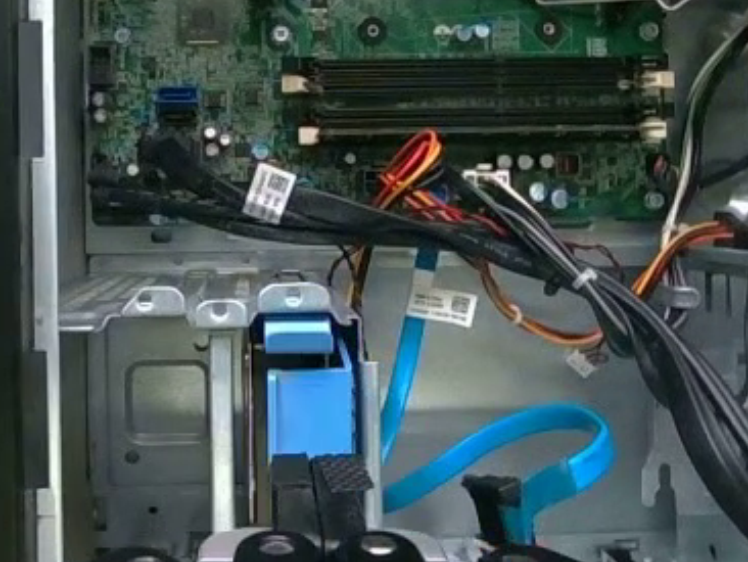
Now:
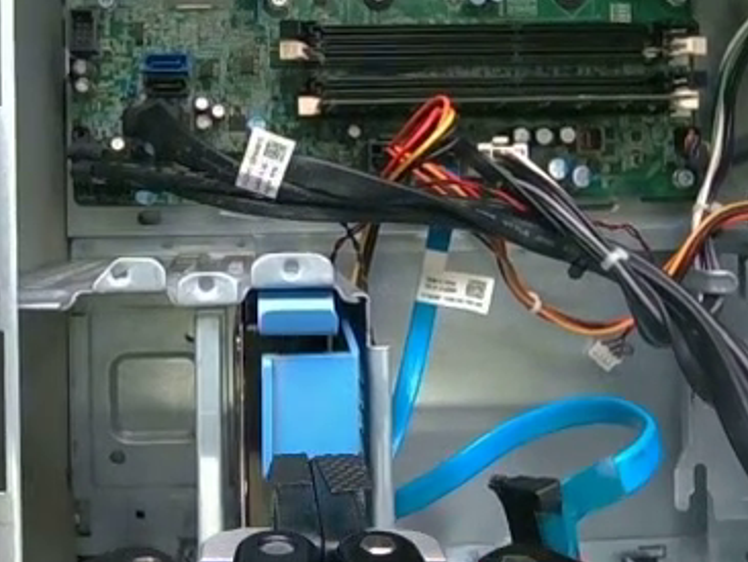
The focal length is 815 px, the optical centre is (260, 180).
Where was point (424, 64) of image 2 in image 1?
[414, 95]
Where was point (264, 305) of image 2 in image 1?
[270, 328]
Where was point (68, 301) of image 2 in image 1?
[100, 324]
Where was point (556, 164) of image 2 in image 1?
[537, 187]
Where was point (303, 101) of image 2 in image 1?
[303, 131]
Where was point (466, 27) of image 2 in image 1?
[454, 61]
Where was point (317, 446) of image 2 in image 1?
[316, 448]
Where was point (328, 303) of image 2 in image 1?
[325, 326]
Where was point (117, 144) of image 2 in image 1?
[132, 169]
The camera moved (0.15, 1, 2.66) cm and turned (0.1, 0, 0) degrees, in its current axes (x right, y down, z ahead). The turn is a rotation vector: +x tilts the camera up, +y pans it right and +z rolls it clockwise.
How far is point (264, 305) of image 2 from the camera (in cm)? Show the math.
Match in image 1: (270, 328)
Lens distortion: small
With the camera's turn undone = (270, 328) rotated by (-0.1, 0, 0) degrees = (270, 329)
Disparity in y = 329 − 305 = 24 px
Pixels from centre = 329 − 180 = 149 px
Depth = (focal length × move down − pixels from centre × move ahead) / disparity = (815 × 1 − 149 × 2.66) / 24 = (815 − 396.34) / 24 = 418.66 / 24 = 17.4 cm
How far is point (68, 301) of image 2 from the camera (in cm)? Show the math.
Match in image 1: (100, 324)
Lens distortion: small
With the camera's turn undone = (100, 324) rotated by (-0.1, 0, 0) degrees = (100, 325)
Disparity in x = 100 − 68 = 32 px
Pixels from centre = 100 − 260 = -160 px
Depth = (focal length × move right − pixels from centre × move ahead) / disparity = (815 × 0.15 − (-160) × 2.66) / 32 = (122.25 − (-425.6)) / 32 = 547.85 / 32 = 17.1 cm
